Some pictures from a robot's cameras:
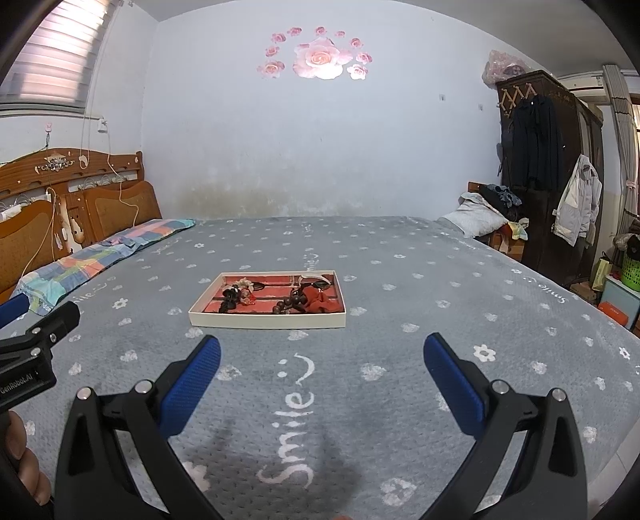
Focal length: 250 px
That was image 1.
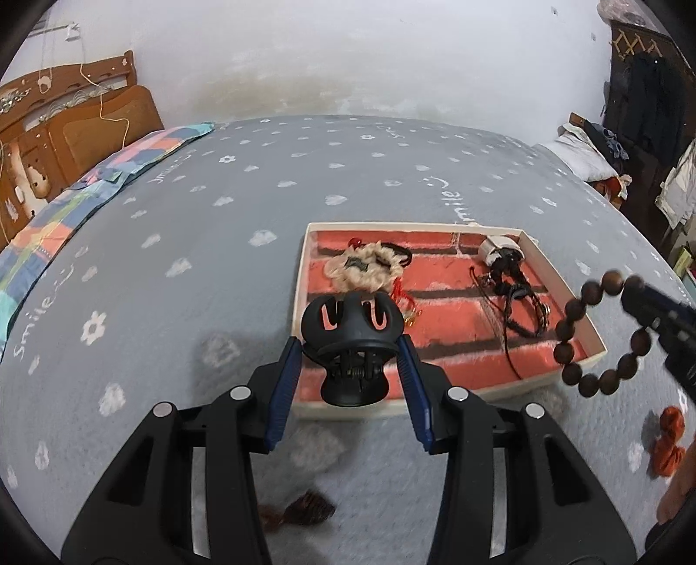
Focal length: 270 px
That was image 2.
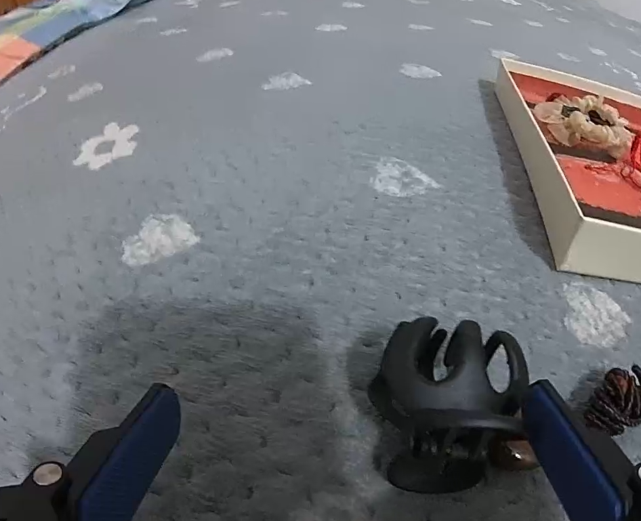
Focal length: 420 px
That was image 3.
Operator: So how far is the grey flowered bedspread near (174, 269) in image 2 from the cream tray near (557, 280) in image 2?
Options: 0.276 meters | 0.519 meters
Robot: 0.519 meters
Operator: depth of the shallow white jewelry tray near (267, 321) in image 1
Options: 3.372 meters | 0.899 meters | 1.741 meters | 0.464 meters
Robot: 0.464 meters
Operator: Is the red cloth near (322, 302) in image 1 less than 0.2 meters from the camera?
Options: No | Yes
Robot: No
